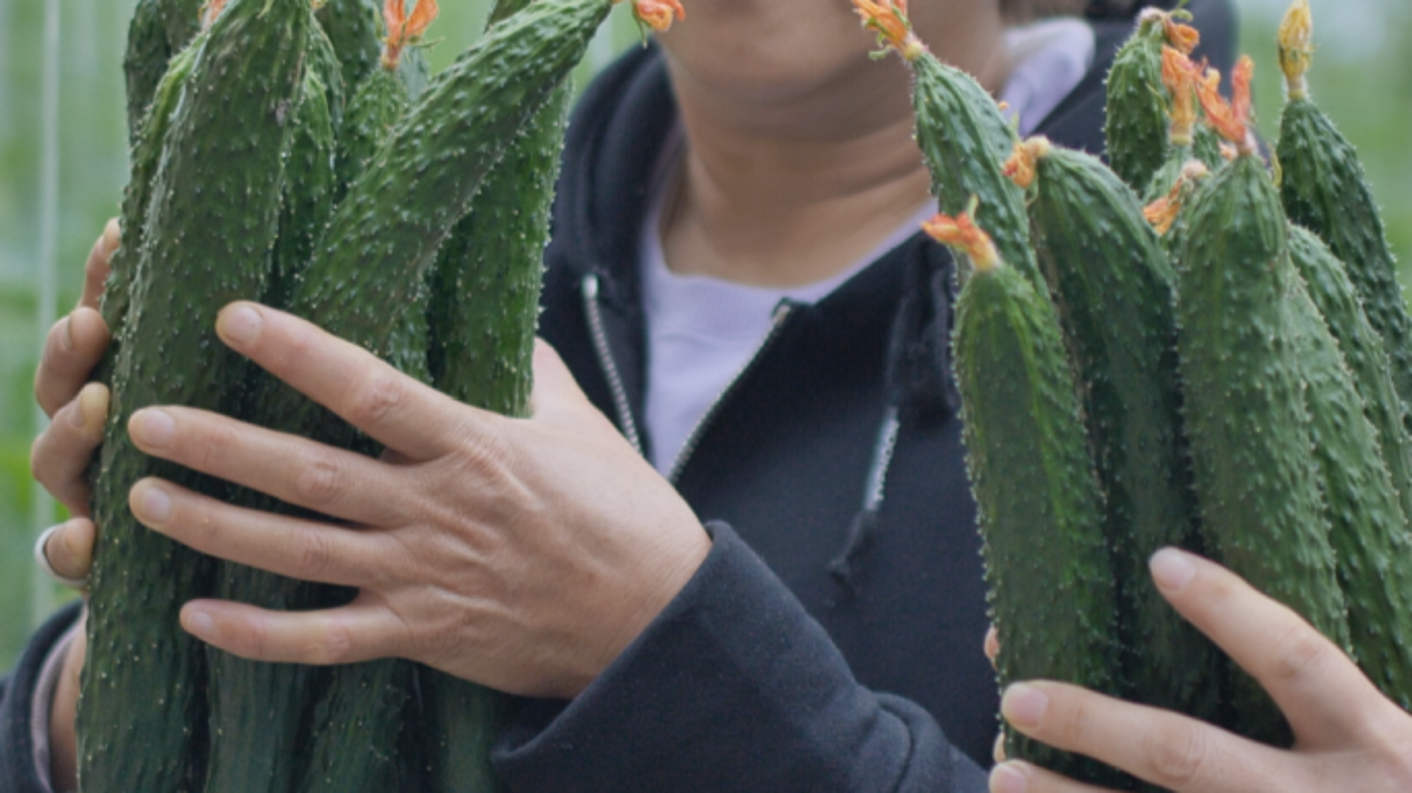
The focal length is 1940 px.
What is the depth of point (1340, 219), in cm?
66.8
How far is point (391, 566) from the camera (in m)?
0.655
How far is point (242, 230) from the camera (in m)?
0.641
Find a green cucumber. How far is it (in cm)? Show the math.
Position in the image: (1252, 414)
Endpoints: (1223, 170), (1289, 740)
Apparent span = √((1289 - 1223)² + (740 - 170)²) = 574 px
Physical span ≈ 17.5 cm
Depth = focal length × physical span / apparent span = 1940 × 17.5 / 574 = 59.1 cm
